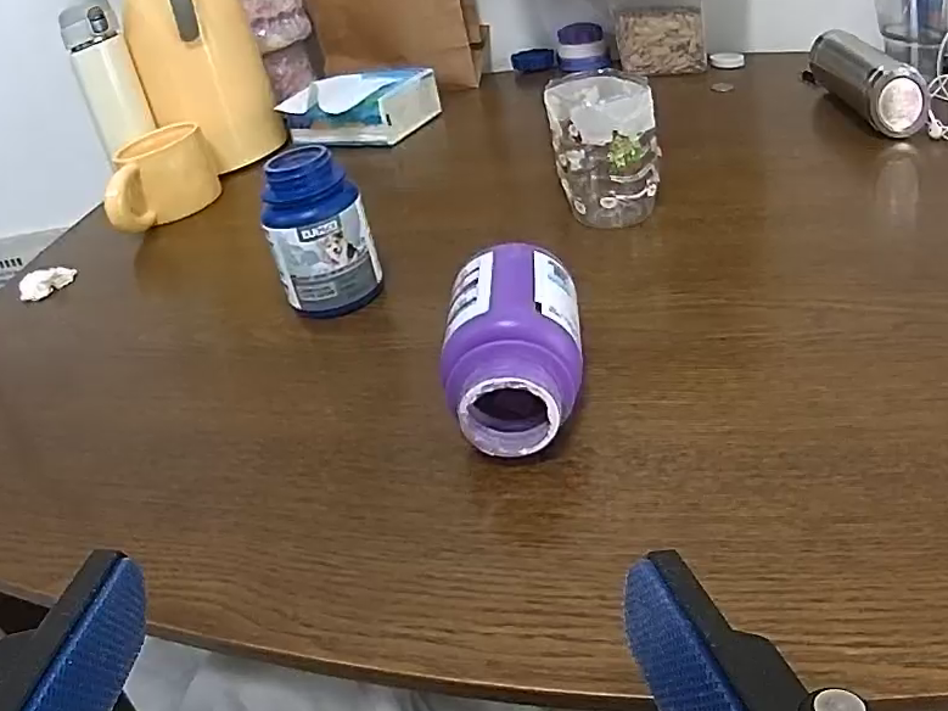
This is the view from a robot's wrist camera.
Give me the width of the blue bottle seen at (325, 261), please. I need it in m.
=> 0.059 m.
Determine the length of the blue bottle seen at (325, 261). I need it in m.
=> 0.104 m.
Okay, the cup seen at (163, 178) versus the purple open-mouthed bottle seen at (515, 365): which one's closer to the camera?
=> The purple open-mouthed bottle.
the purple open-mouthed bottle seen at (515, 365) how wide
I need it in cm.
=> 5.9 cm.
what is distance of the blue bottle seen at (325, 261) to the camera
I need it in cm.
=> 44.0 cm.
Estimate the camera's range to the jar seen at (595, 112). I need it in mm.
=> 422 mm.
